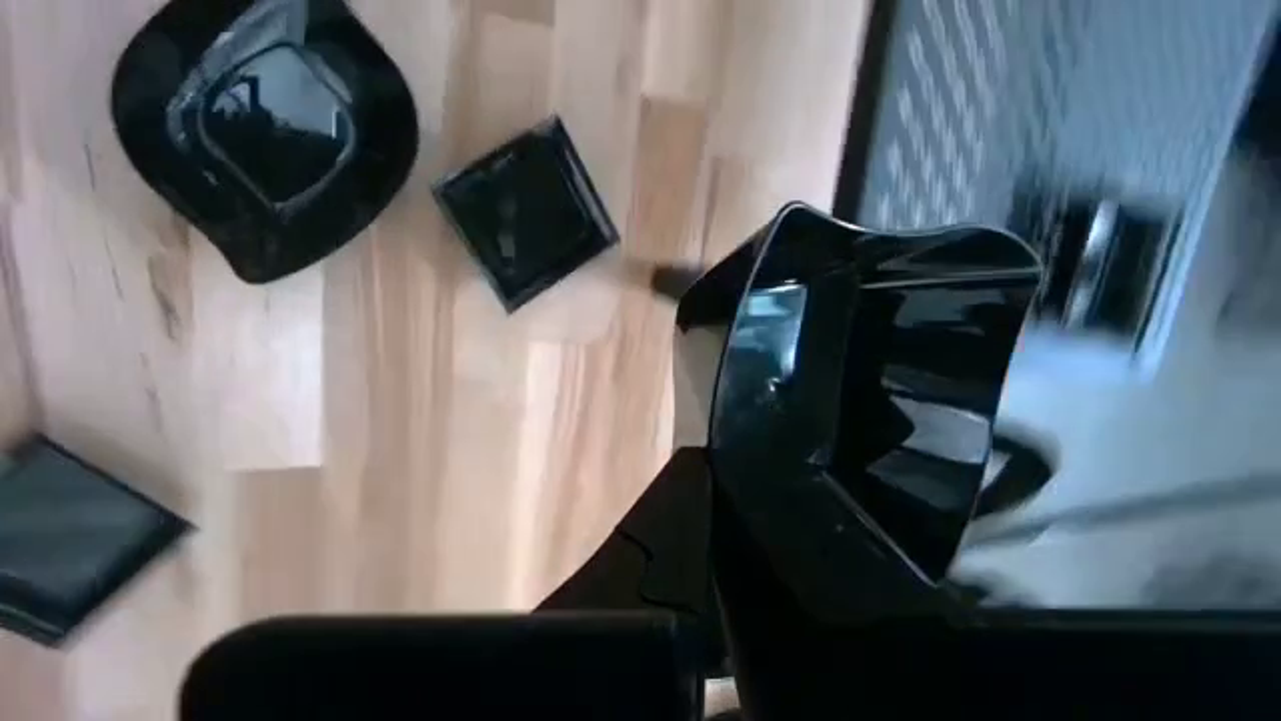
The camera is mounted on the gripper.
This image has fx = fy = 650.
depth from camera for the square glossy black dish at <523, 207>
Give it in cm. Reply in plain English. The image puts the square glossy black dish at <523, 207> at a depth of 28.6cm.
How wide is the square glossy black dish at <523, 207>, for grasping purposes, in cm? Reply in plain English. A grasp on the square glossy black dish at <523, 207> requires a jaw opening of about 6.2cm.
